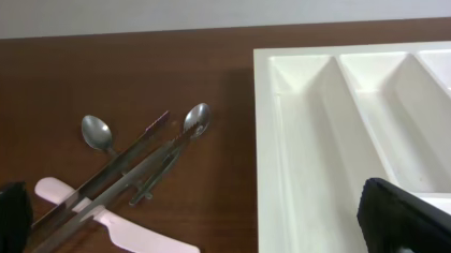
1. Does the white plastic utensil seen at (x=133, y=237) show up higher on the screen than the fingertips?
no
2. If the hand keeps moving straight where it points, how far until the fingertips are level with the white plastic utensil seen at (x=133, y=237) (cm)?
11.8
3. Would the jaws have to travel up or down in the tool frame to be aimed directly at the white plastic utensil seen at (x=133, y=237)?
down
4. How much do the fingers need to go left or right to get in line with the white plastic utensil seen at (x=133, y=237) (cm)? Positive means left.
5.0
